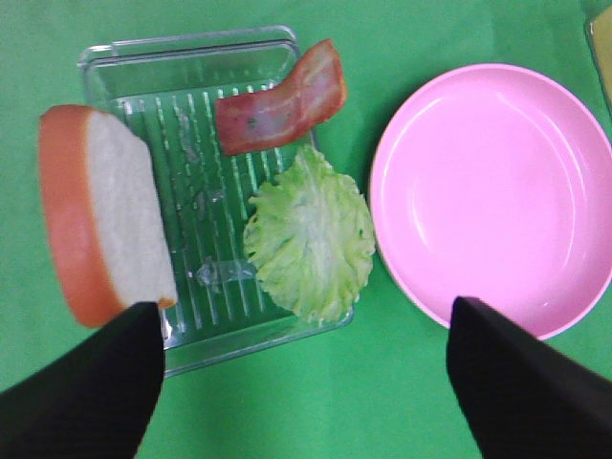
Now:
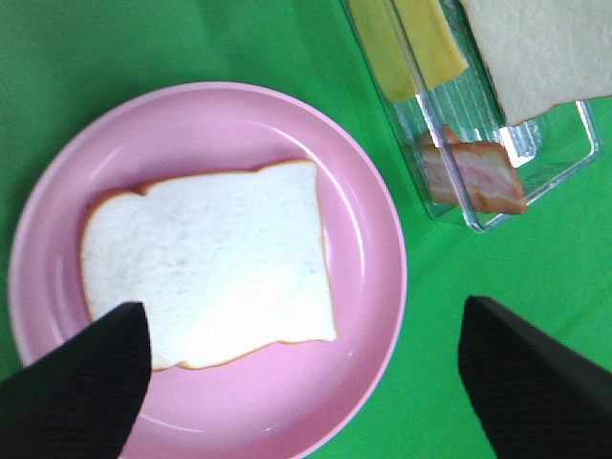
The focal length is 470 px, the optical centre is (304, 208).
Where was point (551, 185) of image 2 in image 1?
out of view
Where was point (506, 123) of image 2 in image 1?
out of view
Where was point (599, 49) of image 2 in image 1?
out of view
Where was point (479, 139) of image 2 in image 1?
out of view
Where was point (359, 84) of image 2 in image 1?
[590, 90]
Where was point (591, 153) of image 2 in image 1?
out of view
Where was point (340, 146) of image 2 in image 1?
[583, 123]
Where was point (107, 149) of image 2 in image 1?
[431, 97]
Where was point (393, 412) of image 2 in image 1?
[593, 355]
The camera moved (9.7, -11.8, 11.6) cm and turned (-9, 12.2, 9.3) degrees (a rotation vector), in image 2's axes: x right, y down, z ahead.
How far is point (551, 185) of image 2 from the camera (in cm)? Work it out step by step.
Same point in image 1: out of view, so can't triangulate
Depth ≈ 32.5 cm
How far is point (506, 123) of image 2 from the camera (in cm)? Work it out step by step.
Same point in image 1: out of view, so can't triangulate
Depth ≈ 36.7 cm
